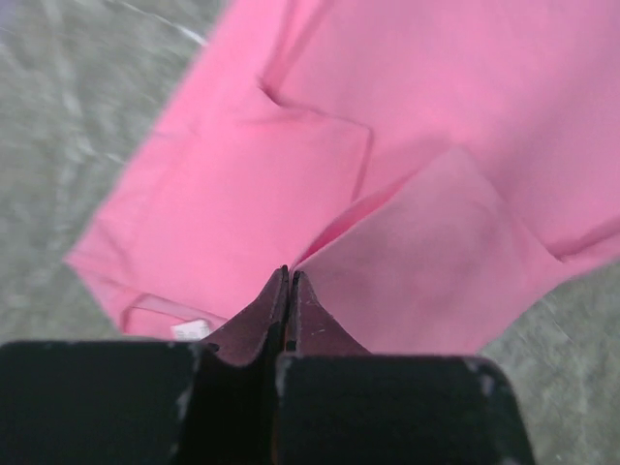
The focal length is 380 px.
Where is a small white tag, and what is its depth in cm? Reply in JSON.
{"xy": [191, 330], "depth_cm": 32.7}
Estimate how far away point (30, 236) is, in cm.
36.6
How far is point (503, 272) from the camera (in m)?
0.273
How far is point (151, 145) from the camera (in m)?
0.336
